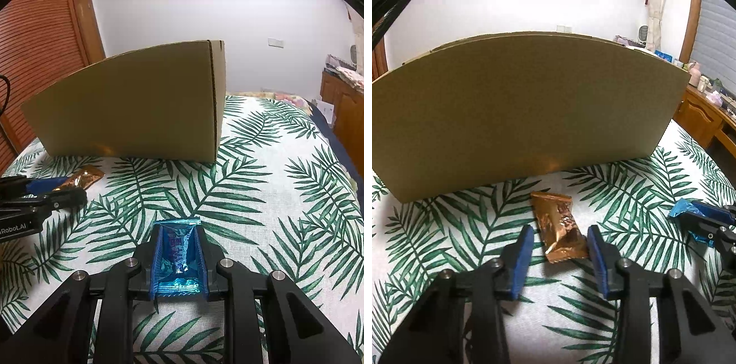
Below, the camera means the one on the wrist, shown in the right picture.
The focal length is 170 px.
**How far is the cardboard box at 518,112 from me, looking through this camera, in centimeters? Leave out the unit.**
10.5

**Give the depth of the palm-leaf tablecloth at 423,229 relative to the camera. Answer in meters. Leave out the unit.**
0.118

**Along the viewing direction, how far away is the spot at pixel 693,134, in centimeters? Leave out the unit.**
95.4

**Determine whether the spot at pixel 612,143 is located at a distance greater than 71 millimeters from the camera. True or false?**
True.

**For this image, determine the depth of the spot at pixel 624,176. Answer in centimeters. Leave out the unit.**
17.5

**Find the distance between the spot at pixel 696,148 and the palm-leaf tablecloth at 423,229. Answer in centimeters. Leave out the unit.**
42.1

